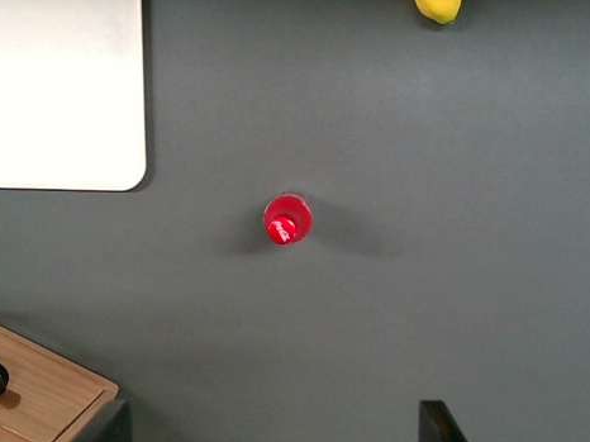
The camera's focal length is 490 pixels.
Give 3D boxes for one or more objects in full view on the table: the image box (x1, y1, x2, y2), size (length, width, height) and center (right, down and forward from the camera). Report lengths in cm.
1. red bottle: [263, 193, 313, 246], [4.8, 4.0, 19.3], [-0.6, -1.2, 54.8] cm

